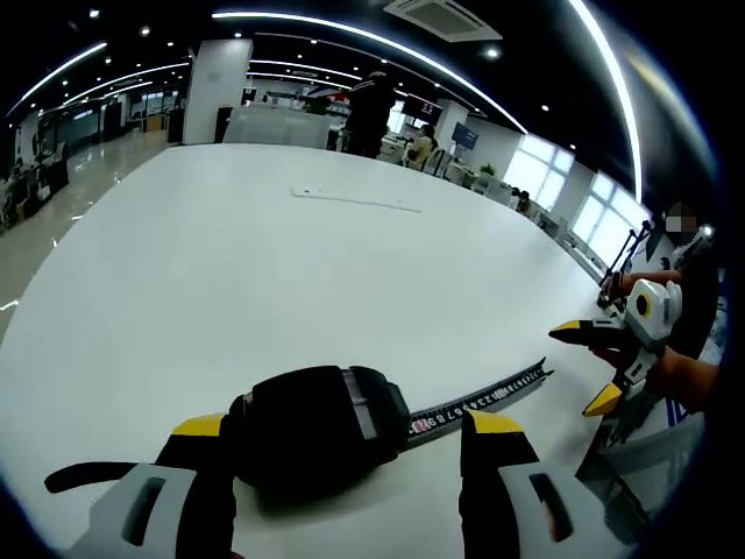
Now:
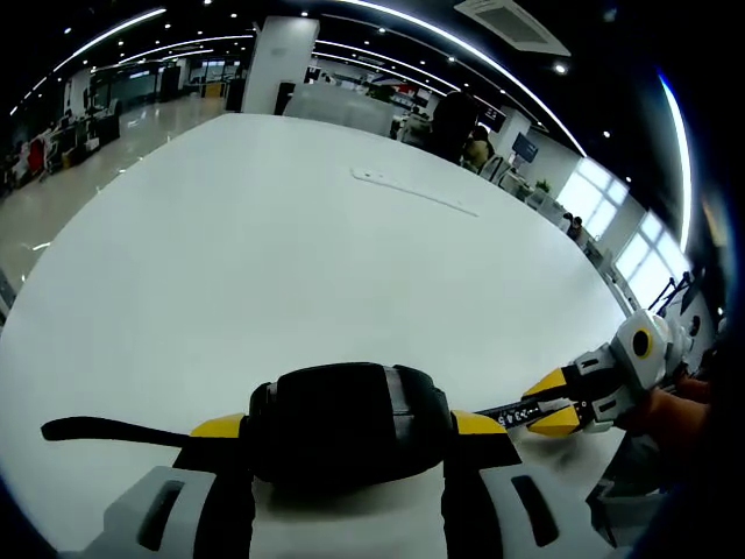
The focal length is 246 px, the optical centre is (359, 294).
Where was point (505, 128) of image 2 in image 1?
[443, 120]
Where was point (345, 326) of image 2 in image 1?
[305, 342]
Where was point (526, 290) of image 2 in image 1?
[481, 274]
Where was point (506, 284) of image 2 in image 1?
[460, 273]
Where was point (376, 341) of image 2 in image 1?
[338, 351]
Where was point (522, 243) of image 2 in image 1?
[471, 230]
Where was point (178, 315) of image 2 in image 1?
[149, 358]
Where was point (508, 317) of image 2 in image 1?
[466, 304]
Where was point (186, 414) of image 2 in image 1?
hidden
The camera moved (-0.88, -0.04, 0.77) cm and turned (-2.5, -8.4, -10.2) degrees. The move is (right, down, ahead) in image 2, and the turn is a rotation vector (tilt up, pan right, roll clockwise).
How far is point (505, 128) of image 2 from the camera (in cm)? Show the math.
Same point in image 1: (443, 120)
Lens distortion: too large to triangulate
Estimated depth: about 417.6 cm
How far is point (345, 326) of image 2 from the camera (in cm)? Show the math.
Same point in image 1: (305, 342)
Lens distortion: small
Corrected for the turn = (305, 342) rotated by (2.5, 8.4, 10.2) degrees = (336, 323)
Disparity in x = 336 - 345 = -9 px, too small to triangulate
Estimated depth: about 19.1 cm
